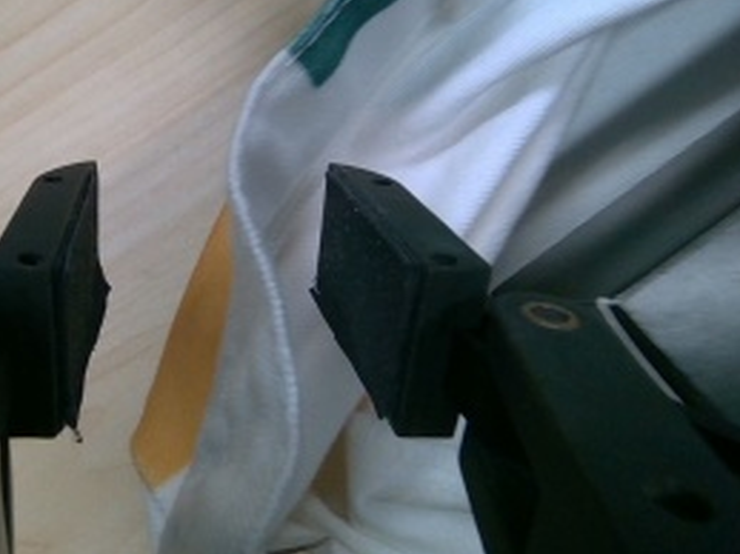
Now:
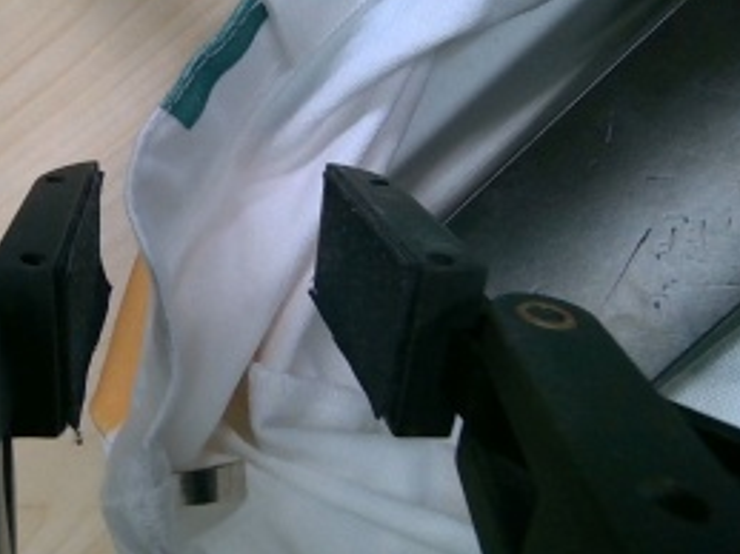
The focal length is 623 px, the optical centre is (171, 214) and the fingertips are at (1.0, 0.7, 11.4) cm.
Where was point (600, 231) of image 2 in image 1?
out of view
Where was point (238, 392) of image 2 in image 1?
[333, 454]
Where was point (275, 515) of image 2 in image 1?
out of view
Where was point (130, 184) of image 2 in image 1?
[234, 153]
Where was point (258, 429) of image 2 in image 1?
[359, 505]
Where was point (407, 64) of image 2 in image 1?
[595, 33]
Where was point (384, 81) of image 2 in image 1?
[559, 53]
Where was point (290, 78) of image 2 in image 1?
[438, 39]
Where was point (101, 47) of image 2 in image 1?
out of view
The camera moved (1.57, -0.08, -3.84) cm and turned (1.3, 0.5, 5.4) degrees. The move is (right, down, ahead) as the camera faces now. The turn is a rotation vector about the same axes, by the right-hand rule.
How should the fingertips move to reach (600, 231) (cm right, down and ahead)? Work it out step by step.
In image 1: out of view, so can't triangulate
Depth by eye ≈ 17.1 cm
Right of the camera = (x - centre x) * depth / focal length = (600 - 171) * 17.1 / 623 = 11.8 cm
Down from the camera = (y - centre y) * depth / focal length = (231 - 214) * 17.1 / 623 = 0.5 cm
Offset = (right, down, depth) - fingertips = (11.8, 0.5, 17.1) - (1.0, 0.7, 11.4) = (10.8, -0.2, 5.7) cm
Would closing now pinch that exact spot? no
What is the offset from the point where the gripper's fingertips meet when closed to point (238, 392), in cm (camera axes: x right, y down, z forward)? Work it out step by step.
In image 1: (333, 454)
Lens distortion: small
Without the rotation = (333, 454) rotated by (-1.3, -0.5, -5.4) degrees = (351, 454)
Shift in x = 351 - 238 = 113 px
Pixels from centre = 351 - 171 = 180 px
Depth = (focal length * move right - pixels from centre * move ahead) / shift = (623 * 1.57 - 180 * (-3.84)) / 113 = (978.11 - (-691.2)) / 113 = 1669.31 / 113 = 14.8 cm
Right of the camera = (x - centre x) * depth / focal length = (238 - 171) * 14.8 / 623 = 1.6 cm
Down from the camera = (y - centre y) * depth / focal length = (392 - 214) * 14.8 / 623 = 4.2 cm
Offset = (right, down, depth) - fingertips = (1.6, 4.2, 14.8) - (1.0, 0.7, 11.4) = (0.6, 3.5, 3.4) cm
Would closing now pinch that exact spot? no
